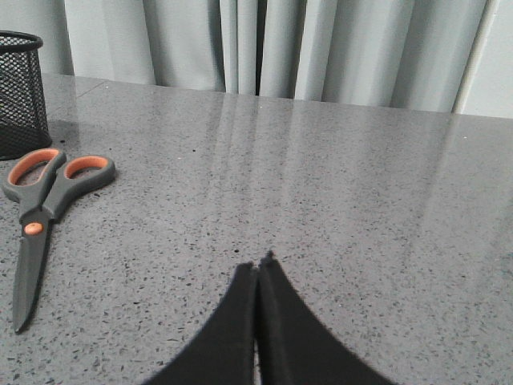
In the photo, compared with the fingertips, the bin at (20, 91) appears higher.
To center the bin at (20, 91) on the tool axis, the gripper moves 205 mm left and 25 mm up.
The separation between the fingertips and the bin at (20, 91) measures 329 mm.
